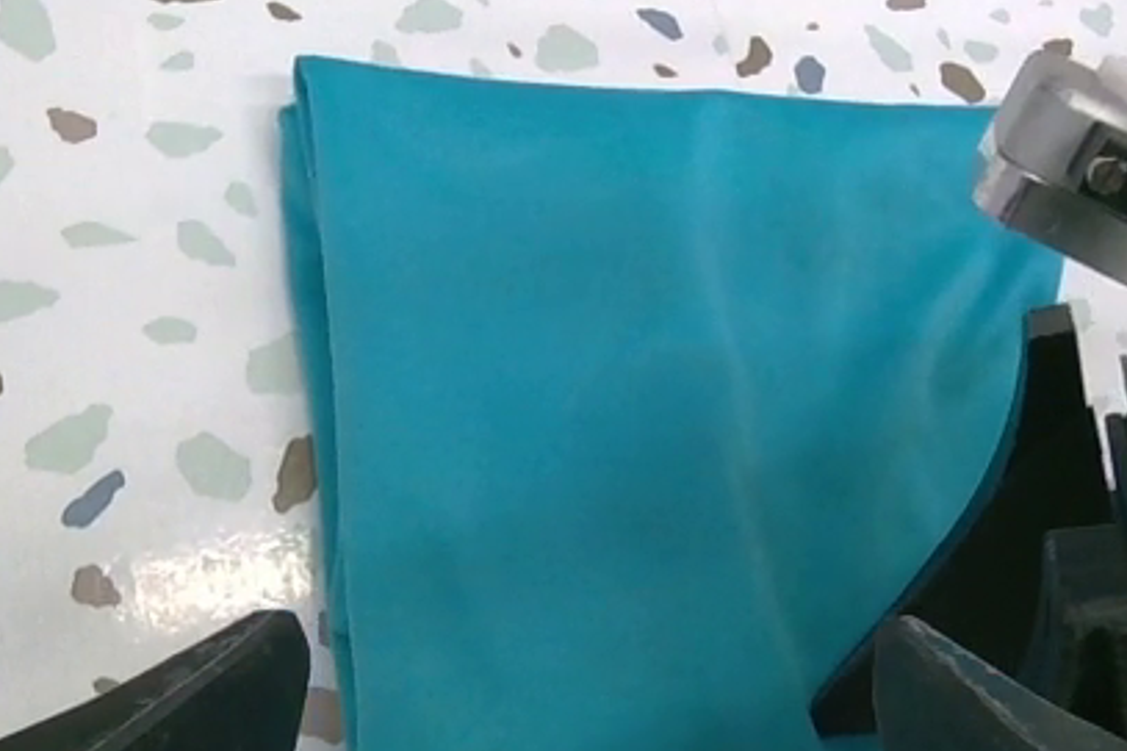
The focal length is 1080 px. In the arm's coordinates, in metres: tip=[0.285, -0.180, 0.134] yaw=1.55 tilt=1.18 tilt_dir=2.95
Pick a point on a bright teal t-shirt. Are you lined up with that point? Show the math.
Bright teal t-shirt: pixel (629, 486)
Spot straight below the gripper: (407, 706)
Gap right in the picture ≈ 0.056 m
Gap up in the picture ≈ 0.060 m
Picture right, in the arm's axes = (cos(yaw), sin(yaw)) = (cos(1.55), sin(1.55)) = (0.021, 1.000)
Picture up, in the arm's axes = (-sin(yaw), cos(yaw)) = (-1.000, 0.021)
Move = gap right × picture right + gap up × picture up = 0.056 × (0.021, 1.000) + 0.060 × (-1.000, 0.021) = (-0.059, 0.057) m
Goal = tip + move = (0.285, -0.180) + (-0.059, 0.057) = (0.226, -0.123) m
Length of the move = √((-0.059)² + 0.057²) = 0.082 m
Lined up (within 0.02 m)? 0.082 ≥ 0.02, so no
